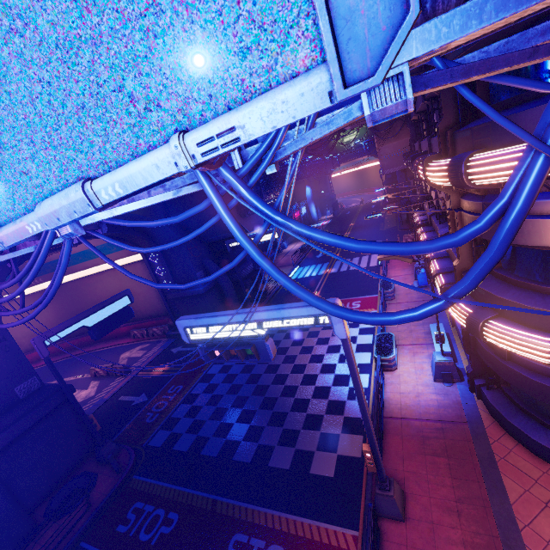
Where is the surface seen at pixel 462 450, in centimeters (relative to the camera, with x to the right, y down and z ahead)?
(645, 604, 945)

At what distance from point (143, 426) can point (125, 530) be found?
18.8 ft

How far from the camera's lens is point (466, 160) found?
6770 millimetres

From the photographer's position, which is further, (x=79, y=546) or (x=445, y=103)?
(x=79, y=546)

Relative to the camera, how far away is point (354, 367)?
7059 mm

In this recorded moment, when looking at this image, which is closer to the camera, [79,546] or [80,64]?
[80,64]

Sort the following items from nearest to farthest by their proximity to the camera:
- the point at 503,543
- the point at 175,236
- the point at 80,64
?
the point at 80,64, the point at 503,543, the point at 175,236

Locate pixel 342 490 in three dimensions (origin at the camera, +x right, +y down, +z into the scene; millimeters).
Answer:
(2365, 7547, 9641)

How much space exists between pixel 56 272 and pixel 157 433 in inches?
492

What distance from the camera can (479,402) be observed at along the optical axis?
35.7ft

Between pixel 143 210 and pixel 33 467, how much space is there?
53.5 feet

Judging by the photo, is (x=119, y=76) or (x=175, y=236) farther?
(x=175, y=236)

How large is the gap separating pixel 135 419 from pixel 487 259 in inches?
776

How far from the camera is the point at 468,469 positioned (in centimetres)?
888

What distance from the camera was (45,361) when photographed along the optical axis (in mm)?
12562

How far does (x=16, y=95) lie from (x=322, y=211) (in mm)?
70395

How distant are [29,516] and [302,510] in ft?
38.7

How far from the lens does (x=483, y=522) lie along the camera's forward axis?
7.61m

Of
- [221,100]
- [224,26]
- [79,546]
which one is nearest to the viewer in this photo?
[224,26]

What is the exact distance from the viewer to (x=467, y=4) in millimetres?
1956

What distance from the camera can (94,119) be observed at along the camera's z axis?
2605 mm

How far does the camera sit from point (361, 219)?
52344mm

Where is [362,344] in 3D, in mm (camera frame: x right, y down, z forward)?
(5367, 4257, 16922)
